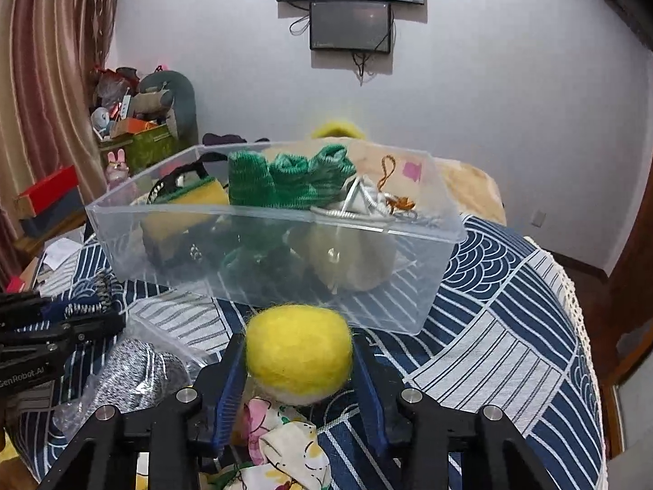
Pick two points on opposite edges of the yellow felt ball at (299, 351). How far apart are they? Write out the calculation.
Real size ≈ 4.2 cm
Edges: (299, 304), (299, 406)
Apparent size = 406 - 304 = 102 px
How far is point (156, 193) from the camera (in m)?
0.225
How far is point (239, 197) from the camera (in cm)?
13.7
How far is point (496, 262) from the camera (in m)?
0.174
